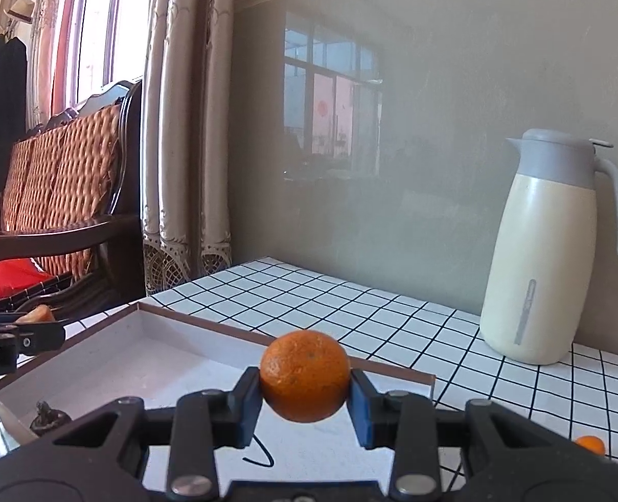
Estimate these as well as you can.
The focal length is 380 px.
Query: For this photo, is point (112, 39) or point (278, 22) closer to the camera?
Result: point (278, 22)
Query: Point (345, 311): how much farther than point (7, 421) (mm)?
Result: 312mm
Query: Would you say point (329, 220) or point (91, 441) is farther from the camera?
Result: point (329, 220)
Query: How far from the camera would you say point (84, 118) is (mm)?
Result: 964mm
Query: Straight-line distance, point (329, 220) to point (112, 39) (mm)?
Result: 1309mm
